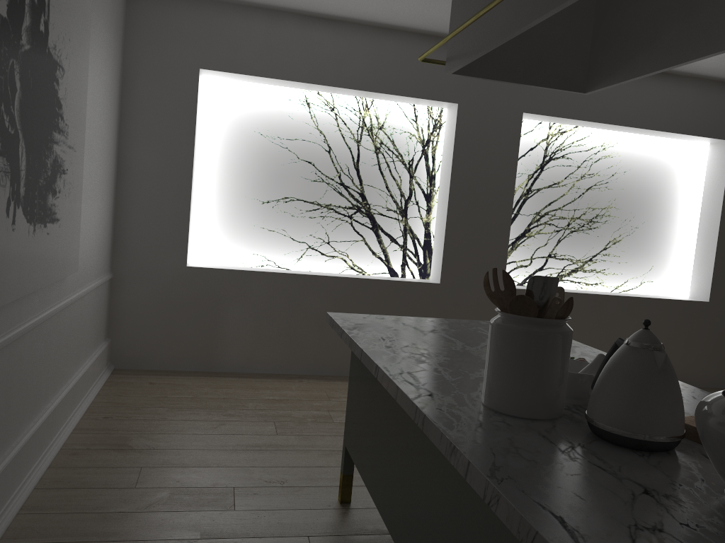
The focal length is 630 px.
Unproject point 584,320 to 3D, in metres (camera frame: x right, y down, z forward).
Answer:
(1.67, 0.37, 4.73)

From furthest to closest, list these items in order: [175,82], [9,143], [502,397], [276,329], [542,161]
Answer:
[542,161] → [276,329] → [175,82] → [9,143] → [502,397]

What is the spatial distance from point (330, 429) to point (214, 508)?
102 cm

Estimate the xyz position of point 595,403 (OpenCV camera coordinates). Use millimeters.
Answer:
(445, 252, 1197)

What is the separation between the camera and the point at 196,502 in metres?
2.33

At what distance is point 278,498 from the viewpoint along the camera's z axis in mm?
2419

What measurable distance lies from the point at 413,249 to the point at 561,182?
1337 mm

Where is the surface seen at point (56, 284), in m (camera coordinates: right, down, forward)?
(-1.29, 0.06, 2.65)

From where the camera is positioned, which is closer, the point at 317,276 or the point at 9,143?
the point at 9,143

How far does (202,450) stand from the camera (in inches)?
111

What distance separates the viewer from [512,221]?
4969 mm

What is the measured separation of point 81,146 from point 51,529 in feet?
5.12

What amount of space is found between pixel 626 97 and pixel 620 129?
0.24 meters

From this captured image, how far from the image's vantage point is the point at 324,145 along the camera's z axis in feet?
15.1

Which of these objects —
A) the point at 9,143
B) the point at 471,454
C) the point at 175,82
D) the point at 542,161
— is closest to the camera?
the point at 471,454

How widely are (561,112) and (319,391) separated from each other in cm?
261

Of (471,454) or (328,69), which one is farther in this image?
(328,69)

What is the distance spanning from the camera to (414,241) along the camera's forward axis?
481 cm

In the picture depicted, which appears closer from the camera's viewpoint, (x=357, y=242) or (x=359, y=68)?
(x=359, y=68)

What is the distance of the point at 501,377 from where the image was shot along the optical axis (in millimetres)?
1304

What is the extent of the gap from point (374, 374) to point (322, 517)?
35.4 inches

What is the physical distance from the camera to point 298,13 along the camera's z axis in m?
4.05

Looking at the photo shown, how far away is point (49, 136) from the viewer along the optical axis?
7.33ft
